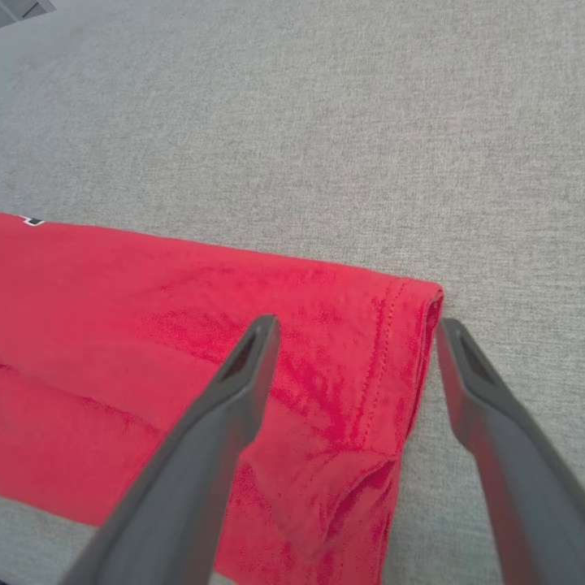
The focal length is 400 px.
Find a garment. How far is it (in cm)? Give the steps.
Position in the image: (30, 335)
Opposite edges: (90, 522), (148, 235)
Size in pixels = √((148 - 90)² + (522 - 235)²) = 293 px
Real size ≈ 13.6 cm
Distance from the camera = focal length × real size / size in pixels = 400 × 13.6 / 293 = 18.6 cm
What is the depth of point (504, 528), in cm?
6.7
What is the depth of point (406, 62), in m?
0.219
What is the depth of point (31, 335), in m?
0.204
